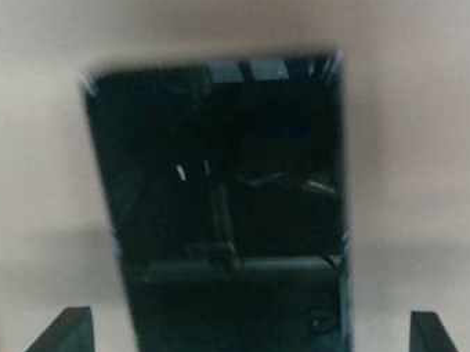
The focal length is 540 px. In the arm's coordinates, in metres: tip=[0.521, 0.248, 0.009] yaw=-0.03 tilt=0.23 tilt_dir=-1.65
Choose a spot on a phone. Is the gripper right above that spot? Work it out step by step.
Phone: pixel (221, 253)
Where the gripper would land: (257, 323)
Gap right in the image ≈ -0.008 m
Gap up in the image ≈ 0.028 m
Image right, in the arm's axes = (cos(yaw), sin(yaw)) = (cos(-0.03), sin(-0.03)) = (1.000, -0.030)
Image up, in the arm's axes = (-sin(yaw), cos(yaw)) = (0.030, 1.000)
Move = gap right * image right + gap up * image up = -0.008 * (1.000, -0.030) + 0.028 * (0.030, 1.000) = (-0.007, 0.028) m
New position = tip + move = (0.521, 0.248) + (-0.007, 0.028) = (0.514, 0.276) m
Length of the move = sqrt((-0.007)^2 + 0.028^2) = 0.029 m
Lined up (within 0.02 m)? 0.029 >= 0.02, so no
